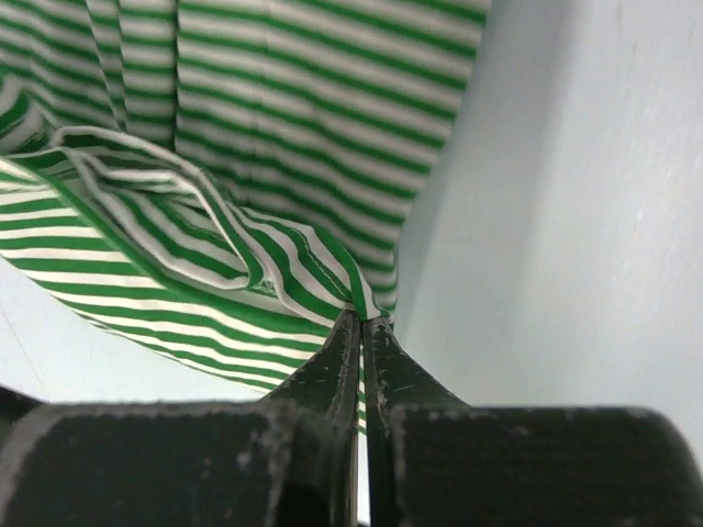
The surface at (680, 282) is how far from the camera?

It's roughly 14.4cm from the lens.

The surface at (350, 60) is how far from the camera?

It's roughly 15.1cm from the lens.

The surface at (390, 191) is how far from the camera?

It's roughly 16.3cm from the lens.

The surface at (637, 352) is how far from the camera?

It's roughly 15.6cm from the lens.

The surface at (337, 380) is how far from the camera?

It's roughly 8.9cm from the lens.

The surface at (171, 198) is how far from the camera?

It's roughly 16.8cm from the lens.

